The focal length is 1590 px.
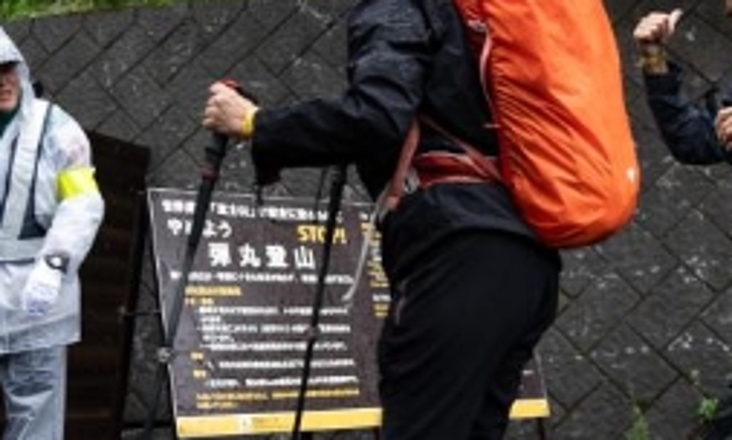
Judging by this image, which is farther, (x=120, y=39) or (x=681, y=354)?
(x=120, y=39)

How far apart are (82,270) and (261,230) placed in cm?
192

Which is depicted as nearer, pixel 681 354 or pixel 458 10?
pixel 458 10

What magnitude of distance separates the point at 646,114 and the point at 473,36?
5.76 m

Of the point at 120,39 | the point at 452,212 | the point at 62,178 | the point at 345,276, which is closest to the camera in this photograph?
the point at 452,212

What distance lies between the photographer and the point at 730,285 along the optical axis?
333 inches

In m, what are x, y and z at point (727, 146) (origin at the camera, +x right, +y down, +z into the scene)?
(0.98, -0.20, 4.21)

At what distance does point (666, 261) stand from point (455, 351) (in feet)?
18.3

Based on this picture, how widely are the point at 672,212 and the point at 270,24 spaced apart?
2901mm

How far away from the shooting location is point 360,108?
3.29 meters

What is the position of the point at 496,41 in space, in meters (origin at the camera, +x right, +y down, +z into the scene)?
(0.27, -0.38, 3.34)

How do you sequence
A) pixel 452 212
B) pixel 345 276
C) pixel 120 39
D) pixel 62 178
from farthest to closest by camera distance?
pixel 120 39, pixel 345 276, pixel 62 178, pixel 452 212

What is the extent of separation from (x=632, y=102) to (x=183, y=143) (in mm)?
2845

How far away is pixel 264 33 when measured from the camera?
33.0 feet

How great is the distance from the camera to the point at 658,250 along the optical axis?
8668mm

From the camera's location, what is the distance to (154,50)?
408 inches

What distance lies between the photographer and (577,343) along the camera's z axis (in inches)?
345

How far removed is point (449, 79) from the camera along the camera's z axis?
3.41 m

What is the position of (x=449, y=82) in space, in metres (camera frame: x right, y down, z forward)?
(0.18, -0.29, 3.40)

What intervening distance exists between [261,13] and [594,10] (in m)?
6.84

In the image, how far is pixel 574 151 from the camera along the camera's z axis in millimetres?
3290

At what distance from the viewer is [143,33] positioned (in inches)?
411
